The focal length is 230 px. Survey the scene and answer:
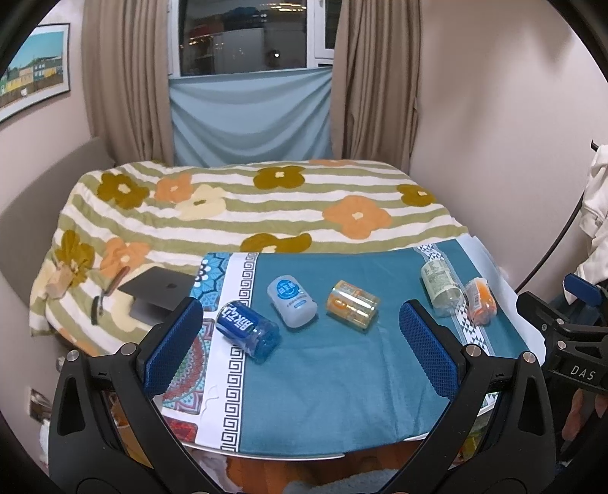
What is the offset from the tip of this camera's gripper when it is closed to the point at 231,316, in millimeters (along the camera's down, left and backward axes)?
(92, 107, -198)

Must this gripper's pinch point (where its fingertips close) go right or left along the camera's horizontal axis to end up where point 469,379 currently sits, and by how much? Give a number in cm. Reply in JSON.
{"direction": "right", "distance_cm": 5.4}

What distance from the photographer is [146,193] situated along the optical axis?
1.04 metres

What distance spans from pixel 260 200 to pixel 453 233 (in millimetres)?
826

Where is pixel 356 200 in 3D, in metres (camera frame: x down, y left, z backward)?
(-0.148, -0.247, -1.034)

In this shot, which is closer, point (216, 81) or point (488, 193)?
point (488, 193)

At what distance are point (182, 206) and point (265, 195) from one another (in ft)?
1.32

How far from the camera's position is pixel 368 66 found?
112.4cm

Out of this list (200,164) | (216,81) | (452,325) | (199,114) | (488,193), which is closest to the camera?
(452,325)

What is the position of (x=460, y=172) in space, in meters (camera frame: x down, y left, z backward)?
(-0.321, -0.838, -1.001)

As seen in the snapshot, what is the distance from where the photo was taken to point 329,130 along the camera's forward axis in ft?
5.05

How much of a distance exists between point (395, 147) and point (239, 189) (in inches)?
44.01

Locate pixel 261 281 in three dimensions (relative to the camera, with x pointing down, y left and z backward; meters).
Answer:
(0.098, 0.081, -0.460)

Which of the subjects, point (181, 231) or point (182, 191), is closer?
point (181, 231)

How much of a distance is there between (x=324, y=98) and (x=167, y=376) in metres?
1.65

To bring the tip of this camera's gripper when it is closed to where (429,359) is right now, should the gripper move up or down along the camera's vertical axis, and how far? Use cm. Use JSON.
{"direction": "down", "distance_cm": 1.8}

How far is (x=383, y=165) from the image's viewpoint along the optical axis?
54.66 inches

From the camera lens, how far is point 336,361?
32.9 cm

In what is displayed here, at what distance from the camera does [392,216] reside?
94.6 cm

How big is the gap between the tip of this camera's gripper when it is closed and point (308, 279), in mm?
340

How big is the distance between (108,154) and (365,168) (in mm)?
1724

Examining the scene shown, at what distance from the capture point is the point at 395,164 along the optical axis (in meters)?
1.54

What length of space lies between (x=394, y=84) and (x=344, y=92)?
36.3 cm

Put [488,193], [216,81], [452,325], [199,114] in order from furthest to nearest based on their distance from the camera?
[199,114]
[216,81]
[488,193]
[452,325]

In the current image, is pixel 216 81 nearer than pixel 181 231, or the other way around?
pixel 181 231

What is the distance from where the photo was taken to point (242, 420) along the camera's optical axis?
0.808 feet

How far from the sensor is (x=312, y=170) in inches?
48.18
